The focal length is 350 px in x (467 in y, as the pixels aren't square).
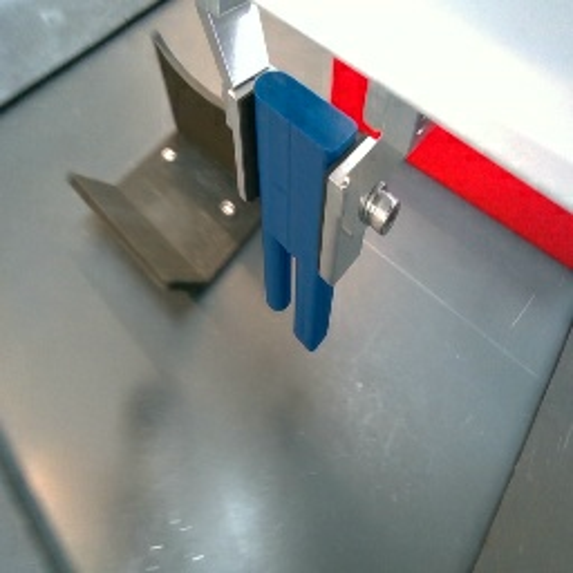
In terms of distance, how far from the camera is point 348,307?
249 millimetres

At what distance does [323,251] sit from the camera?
0.130 meters

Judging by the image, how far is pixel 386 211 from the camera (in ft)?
0.344

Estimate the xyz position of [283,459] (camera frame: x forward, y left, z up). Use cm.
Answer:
(20.9, -0.2, -7.8)

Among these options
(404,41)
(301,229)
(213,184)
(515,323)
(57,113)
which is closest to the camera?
(404,41)

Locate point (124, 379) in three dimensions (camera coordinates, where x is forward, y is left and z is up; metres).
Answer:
(0.235, 0.105, -0.047)

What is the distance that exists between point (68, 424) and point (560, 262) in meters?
0.355

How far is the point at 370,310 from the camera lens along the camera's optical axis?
0.813 feet

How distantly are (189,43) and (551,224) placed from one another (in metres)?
0.379

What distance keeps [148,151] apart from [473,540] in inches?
13.15

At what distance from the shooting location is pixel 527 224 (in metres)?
0.259

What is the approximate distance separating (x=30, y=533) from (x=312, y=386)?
0.171m

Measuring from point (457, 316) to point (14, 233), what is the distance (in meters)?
0.356

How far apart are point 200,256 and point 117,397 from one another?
0.093 meters

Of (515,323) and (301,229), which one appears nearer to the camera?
(301,229)

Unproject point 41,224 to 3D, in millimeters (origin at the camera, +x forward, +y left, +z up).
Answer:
(296, 204, 40)

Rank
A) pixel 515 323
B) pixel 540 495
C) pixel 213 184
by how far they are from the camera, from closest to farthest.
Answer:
pixel 540 495, pixel 515 323, pixel 213 184

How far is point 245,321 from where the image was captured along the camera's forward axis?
0.249 meters

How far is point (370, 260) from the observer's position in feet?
0.869

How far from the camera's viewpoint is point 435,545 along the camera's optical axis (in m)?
0.187

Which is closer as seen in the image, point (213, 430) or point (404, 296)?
point (213, 430)

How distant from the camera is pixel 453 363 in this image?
0.228 meters

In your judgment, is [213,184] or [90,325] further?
[213,184]
